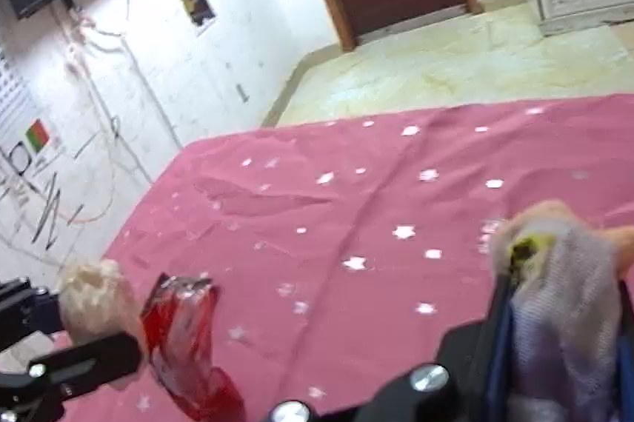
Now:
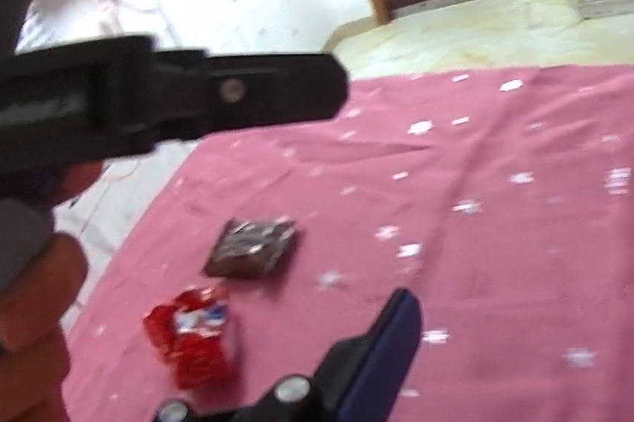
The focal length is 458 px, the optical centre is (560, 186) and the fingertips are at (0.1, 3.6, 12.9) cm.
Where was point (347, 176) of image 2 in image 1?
[260, 231]
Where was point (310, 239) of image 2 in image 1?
[224, 295]
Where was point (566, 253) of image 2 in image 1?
[436, 312]
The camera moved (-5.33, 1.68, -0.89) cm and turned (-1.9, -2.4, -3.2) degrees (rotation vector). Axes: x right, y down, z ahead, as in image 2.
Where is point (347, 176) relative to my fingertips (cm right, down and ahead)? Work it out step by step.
Match in image 1: (260, 231)
Lens distortion: too large to triangulate
Depth ≈ 27.7 cm
Right of the camera ≈ -14.0 cm
Down from the camera ≈ -0.7 cm
From the fingertips = (right, down, depth) − fingertips = (-14.0, -0.7, 27.7) − (0.1, 3.6, 12.9) = (-14.1, -4.3, 14.8) cm
Would closing now pinch that exact spot? no
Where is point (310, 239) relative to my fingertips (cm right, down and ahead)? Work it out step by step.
Match in image 1: (224, 295)
Lens distortion: too large to triangulate
Depth ≈ 23.9 cm
Right of the camera ≈ -14.7 cm
Down from the camera ≈ 3.1 cm
From the fingertips = (right, down, depth) − fingertips = (-14.7, 3.1, 23.9) − (0.1, 3.6, 12.9) = (-14.8, -0.5, 11.0) cm
Would closing now pinch that exact spot? no
